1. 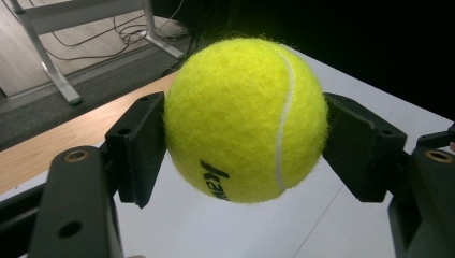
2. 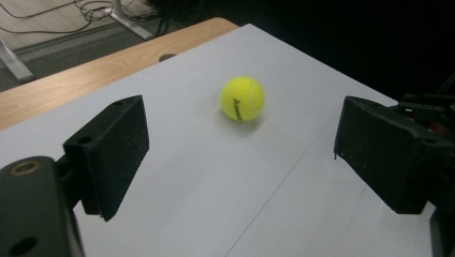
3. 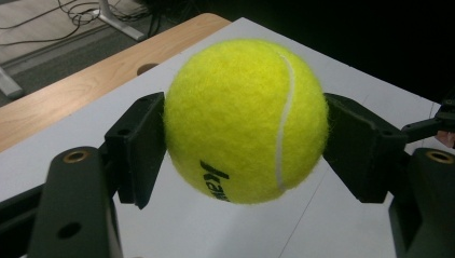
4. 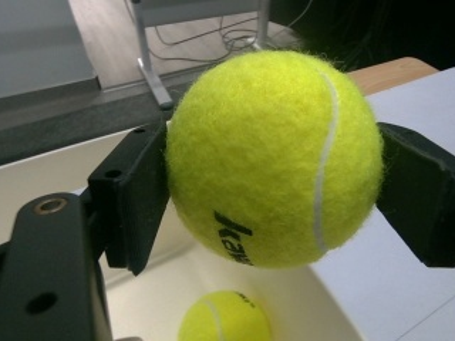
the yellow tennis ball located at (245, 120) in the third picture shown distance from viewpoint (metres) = 0.08
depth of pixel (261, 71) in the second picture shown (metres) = 0.47
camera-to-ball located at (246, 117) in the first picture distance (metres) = 0.08
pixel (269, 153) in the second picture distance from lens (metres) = 0.33
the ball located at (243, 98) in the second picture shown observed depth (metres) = 0.32
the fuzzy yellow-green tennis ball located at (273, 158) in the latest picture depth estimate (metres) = 0.08
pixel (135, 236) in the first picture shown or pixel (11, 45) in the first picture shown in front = pixel (135, 236) in the first picture shown
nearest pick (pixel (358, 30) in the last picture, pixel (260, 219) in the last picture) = pixel (260, 219) in the last picture
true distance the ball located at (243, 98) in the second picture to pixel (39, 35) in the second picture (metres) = 1.86
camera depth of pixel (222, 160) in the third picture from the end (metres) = 0.31
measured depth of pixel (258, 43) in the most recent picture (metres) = 2.07
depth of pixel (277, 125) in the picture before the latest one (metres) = 0.08
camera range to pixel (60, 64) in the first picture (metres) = 1.66
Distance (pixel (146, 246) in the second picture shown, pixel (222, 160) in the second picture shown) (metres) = 0.13
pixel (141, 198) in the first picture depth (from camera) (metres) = 0.08
